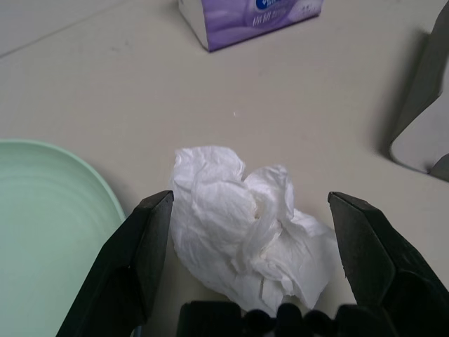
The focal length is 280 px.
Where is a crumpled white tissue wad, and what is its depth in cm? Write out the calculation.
Pixel: (245, 238)
Edges: (226, 296), (269, 166)
Size in pixels = sqrt((269 - 226)^2 + (296 - 166)^2) = 137 px
Physical size: about 6.1 cm
Distance from the camera = focal length * physical size / size in pixels = 280 * 6.1 / 137 = 12.5 cm
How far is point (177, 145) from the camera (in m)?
0.20
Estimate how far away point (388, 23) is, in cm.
25.1
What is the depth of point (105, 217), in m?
0.15
